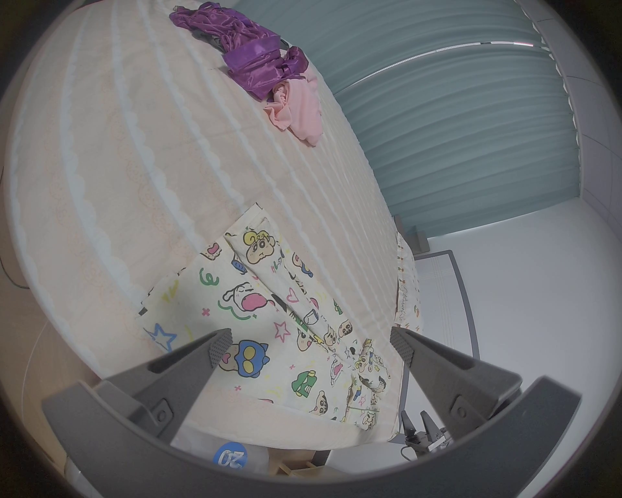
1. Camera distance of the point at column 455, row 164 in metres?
1.073 metres
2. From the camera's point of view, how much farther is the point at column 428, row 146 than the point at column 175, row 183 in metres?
0.958 metres
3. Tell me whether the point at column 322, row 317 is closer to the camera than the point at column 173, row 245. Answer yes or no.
No
